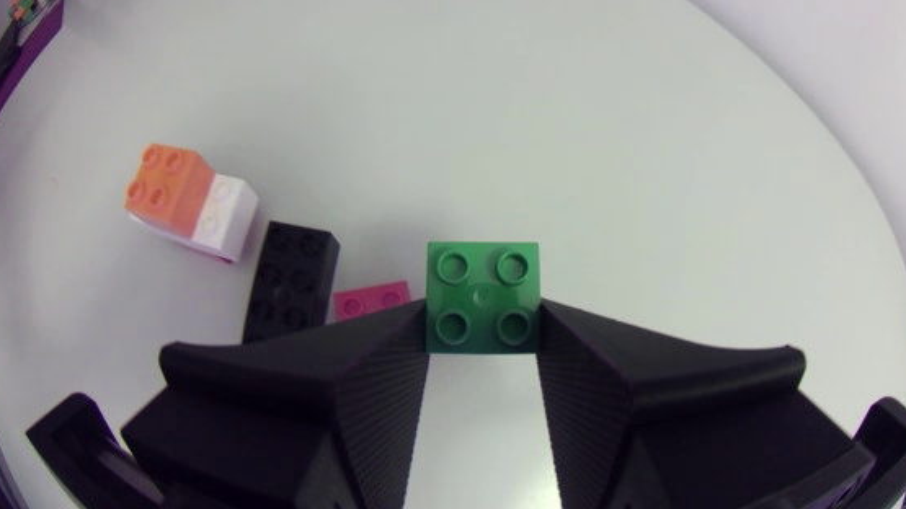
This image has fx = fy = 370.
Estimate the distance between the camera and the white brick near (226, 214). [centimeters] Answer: 12.3cm
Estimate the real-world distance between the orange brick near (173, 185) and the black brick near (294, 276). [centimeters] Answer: 6.4cm
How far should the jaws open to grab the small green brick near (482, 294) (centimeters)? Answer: 3.1cm
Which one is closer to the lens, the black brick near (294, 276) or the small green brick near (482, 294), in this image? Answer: the small green brick
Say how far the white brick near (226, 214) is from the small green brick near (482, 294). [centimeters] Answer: 10.9cm
